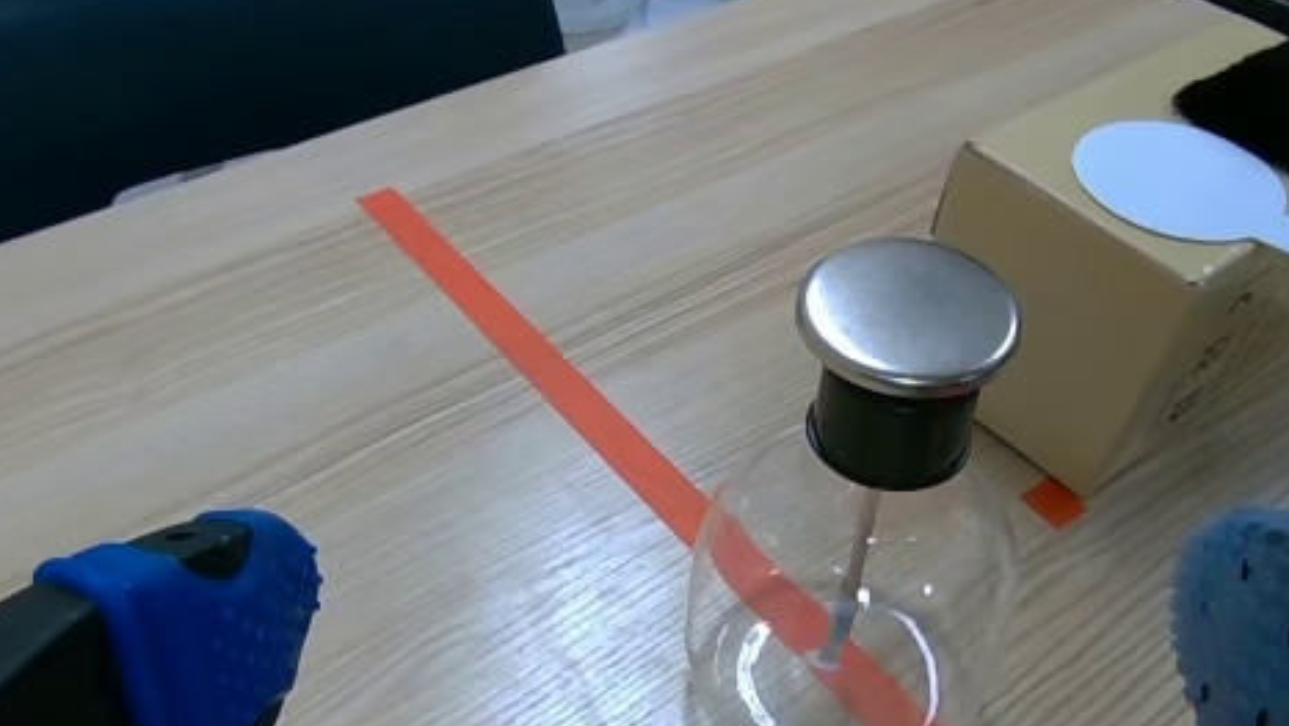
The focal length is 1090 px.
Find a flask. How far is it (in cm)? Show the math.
Pixel: (851, 586)
Endpoints: (719, 494), (1007, 526)
Span in pixels = √((1007 − 719)² + (526 − 494)²) = 290 px
Actual span ≈ 7.7 cm
Depth = focal length × actual span ÷ span in pixels = 1090 × 7.7 ÷ 290 = 28.9 cm
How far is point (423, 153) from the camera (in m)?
0.537
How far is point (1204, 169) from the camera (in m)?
0.363
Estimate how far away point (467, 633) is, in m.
0.358
